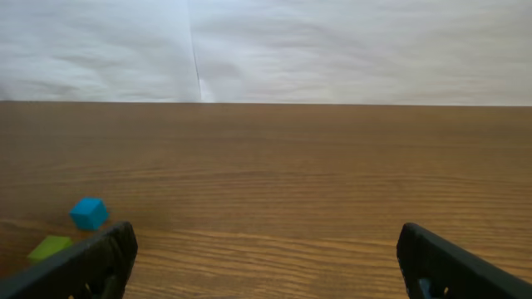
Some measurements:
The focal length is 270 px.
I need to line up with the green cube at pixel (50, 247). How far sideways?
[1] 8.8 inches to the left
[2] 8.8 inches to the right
[1] 8.8 inches to the left
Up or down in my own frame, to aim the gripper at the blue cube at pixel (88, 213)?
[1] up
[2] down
[2] down
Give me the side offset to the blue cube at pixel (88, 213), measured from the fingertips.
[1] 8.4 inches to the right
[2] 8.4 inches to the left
[2] 8.4 inches to the left
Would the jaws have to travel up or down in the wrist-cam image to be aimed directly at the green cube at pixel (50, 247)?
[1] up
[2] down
[2] down
